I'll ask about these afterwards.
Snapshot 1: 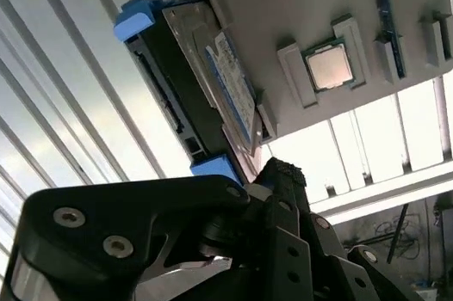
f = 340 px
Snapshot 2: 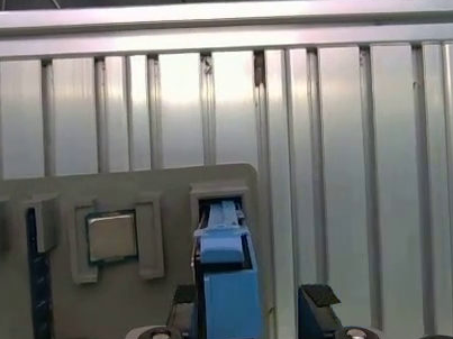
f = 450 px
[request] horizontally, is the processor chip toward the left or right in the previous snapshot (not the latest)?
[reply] Right.
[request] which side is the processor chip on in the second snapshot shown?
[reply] Left.
